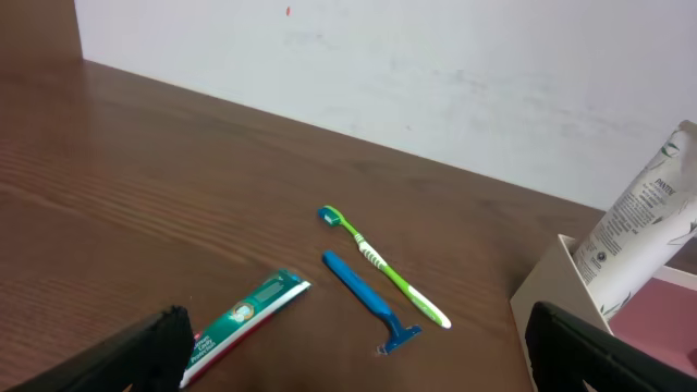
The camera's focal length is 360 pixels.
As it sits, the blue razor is 0.018m tall.
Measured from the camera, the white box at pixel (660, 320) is 0.334m away.
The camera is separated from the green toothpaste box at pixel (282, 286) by 0.294m.
